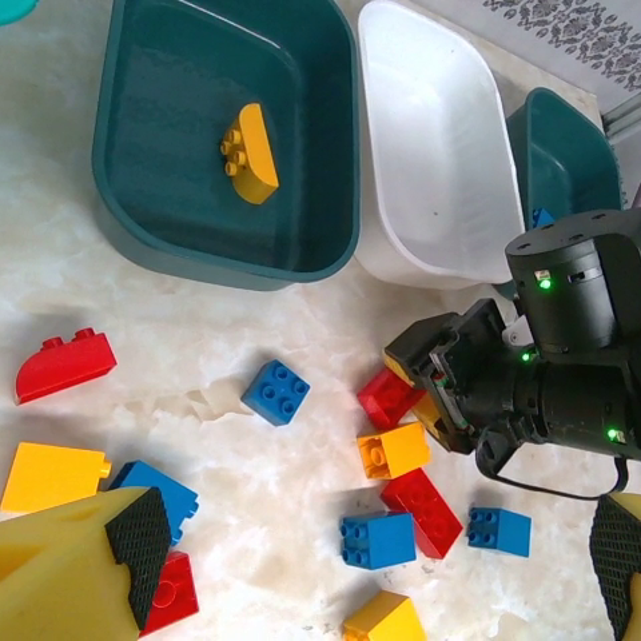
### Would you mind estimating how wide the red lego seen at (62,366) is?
It's about 2.7 cm across.

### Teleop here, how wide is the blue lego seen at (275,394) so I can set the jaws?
Looks like 3.3 cm.

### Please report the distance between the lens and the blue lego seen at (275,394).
It's roughly 34.0 cm from the lens.

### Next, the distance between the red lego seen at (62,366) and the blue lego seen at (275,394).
Straight line: 12.3 cm.

